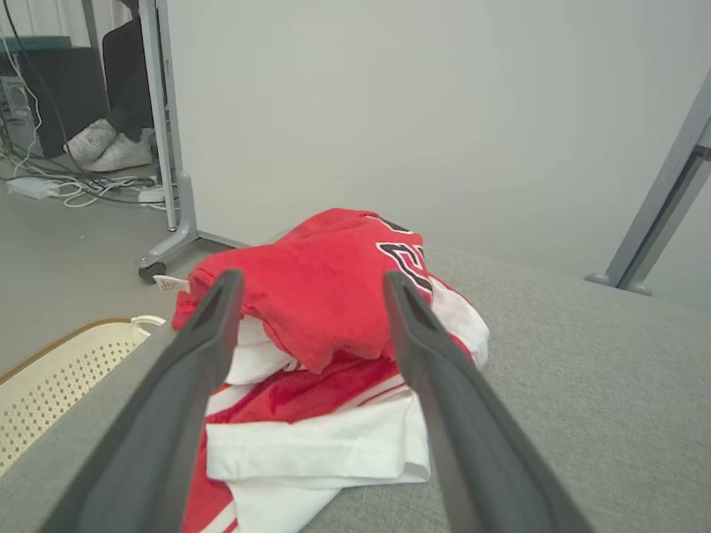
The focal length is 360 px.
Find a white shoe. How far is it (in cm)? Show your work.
Pixel: (90, 141)
Edge pixels: (74, 159), (109, 124)
Apparent size = sqrt((109 - 74)^2 + (159 - 124)^2) = 49 px
Physical size ≈ 20.2 cm
Depth = focal length * physical size / apparent size = 360 * 20.2 / 49 = 148.4 cm
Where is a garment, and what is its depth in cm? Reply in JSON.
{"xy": [311, 391], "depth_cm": 22.6}
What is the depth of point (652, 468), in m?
0.206
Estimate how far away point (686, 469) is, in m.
0.206
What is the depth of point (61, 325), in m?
0.799
